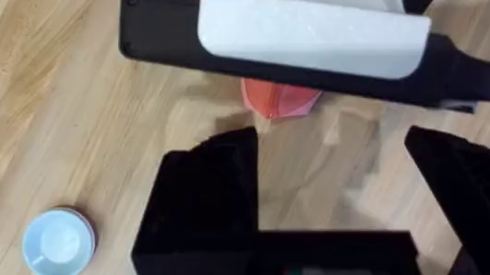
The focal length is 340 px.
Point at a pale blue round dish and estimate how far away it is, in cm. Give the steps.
Position in the image: (58, 238)
Endpoints: (22, 241), (95, 241)
Apparent span = 95 - 22 = 73 px
Physical span: about 8.3 cm
Depth = focal length * physical span / apparent span = 340 * 8.3 / 73 = 38.7 cm
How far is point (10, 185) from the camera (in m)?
0.398
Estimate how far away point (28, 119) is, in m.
0.399
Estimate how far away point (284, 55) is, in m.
0.134
